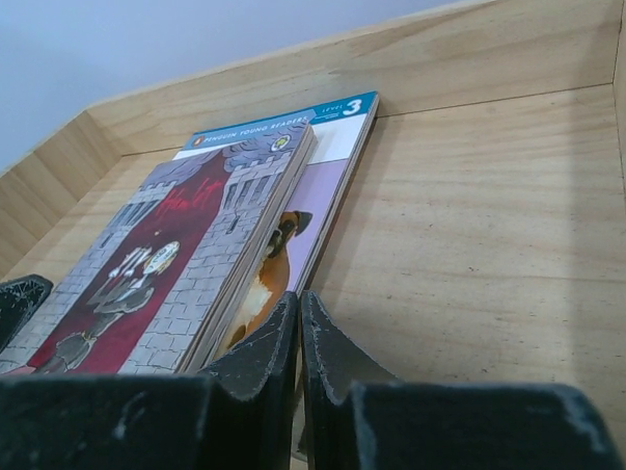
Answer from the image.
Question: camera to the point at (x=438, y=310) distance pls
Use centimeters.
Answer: 14.5

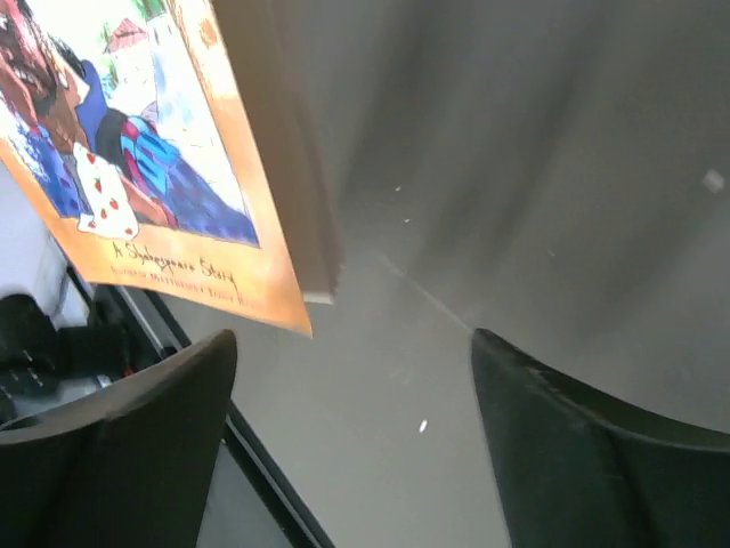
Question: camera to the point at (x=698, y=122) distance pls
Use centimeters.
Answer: 18.5

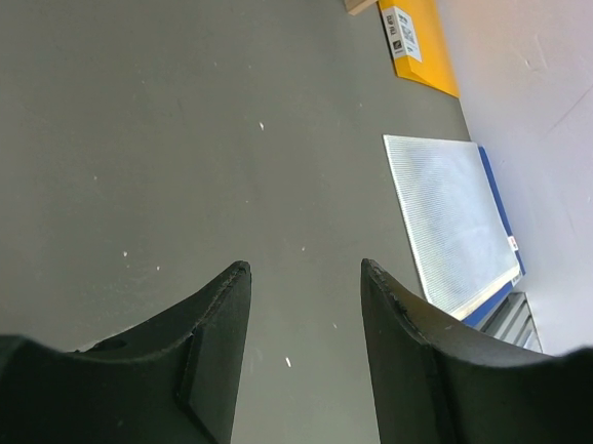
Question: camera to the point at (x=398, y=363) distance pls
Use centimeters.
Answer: 8.8

